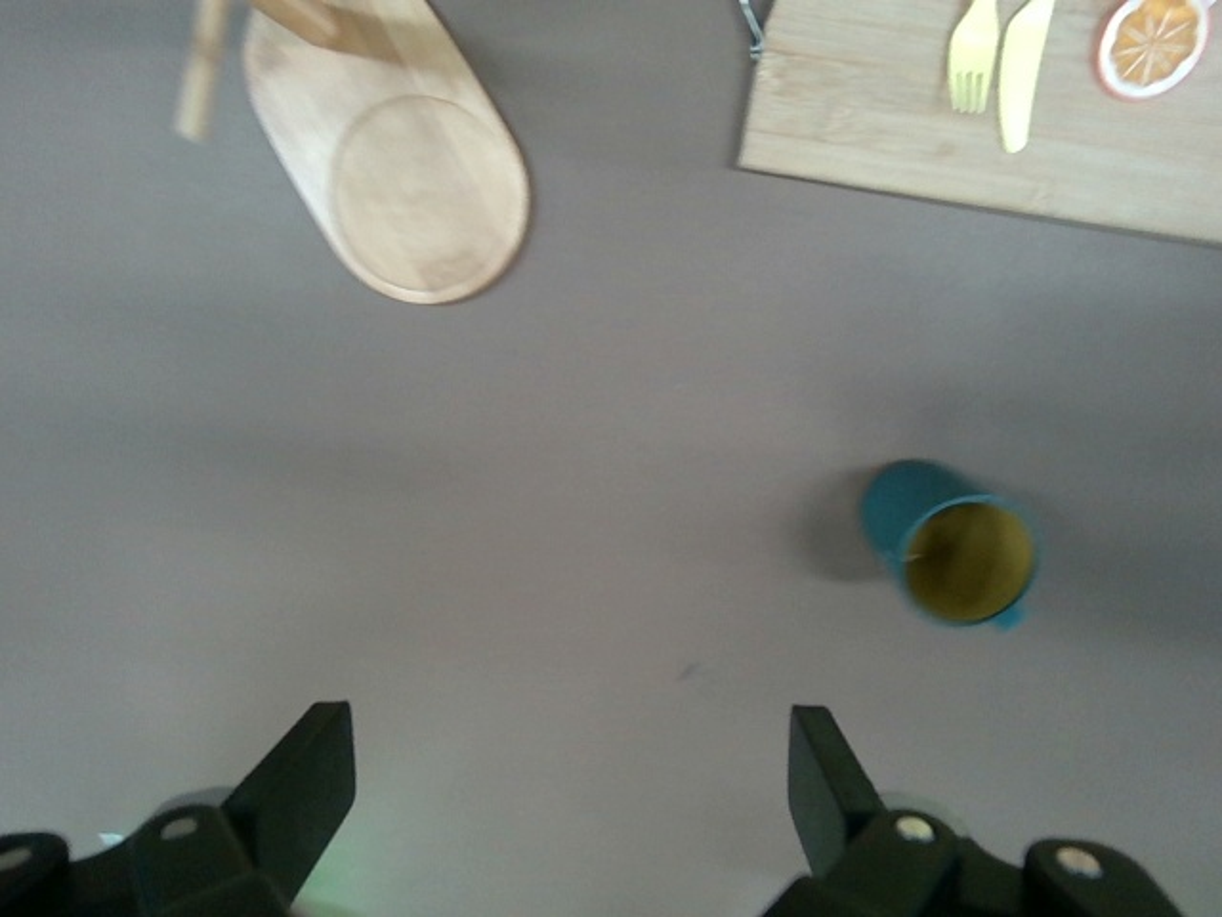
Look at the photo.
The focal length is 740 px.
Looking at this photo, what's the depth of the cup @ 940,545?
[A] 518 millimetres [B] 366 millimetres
[A] 518 millimetres
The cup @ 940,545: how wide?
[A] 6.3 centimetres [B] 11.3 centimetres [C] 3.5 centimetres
[B] 11.3 centimetres
